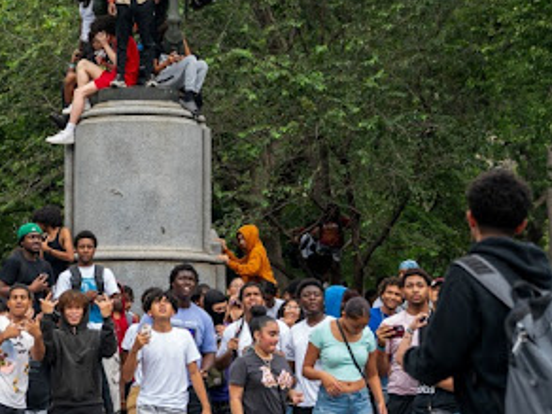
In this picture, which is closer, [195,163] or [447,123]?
[195,163]

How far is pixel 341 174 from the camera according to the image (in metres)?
34.6

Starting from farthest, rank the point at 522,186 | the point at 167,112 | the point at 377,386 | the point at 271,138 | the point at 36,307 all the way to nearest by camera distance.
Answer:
the point at 271,138, the point at 167,112, the point at 36,307, the point at 377,386, the point at 522,186

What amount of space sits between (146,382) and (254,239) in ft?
22.0

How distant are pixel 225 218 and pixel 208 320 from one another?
702 inches

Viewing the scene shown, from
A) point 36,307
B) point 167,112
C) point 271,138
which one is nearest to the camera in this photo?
point 36,307

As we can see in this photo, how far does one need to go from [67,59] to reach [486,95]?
26.1 feet

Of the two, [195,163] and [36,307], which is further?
[195,163]

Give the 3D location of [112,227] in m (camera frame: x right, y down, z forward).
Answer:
(-1.69, 0.22, 19.62)

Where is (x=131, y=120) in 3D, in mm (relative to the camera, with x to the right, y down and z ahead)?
(-1488, -894, 19549)

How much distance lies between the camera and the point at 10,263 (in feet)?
56.3

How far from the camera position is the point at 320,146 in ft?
113

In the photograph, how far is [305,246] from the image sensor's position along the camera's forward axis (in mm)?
28778

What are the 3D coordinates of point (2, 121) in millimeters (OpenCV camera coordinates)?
(-5046, -1566, 34923)

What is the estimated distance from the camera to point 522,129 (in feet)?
110

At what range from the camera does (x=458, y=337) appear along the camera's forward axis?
6822mm

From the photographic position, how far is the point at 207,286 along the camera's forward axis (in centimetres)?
1902

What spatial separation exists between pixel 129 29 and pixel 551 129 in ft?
43.9

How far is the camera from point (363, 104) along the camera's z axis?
33445mm

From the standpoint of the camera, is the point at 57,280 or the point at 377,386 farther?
the point at 57,280

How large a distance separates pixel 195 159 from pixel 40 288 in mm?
3758

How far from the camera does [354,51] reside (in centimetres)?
3386

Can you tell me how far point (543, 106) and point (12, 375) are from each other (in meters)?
19.1
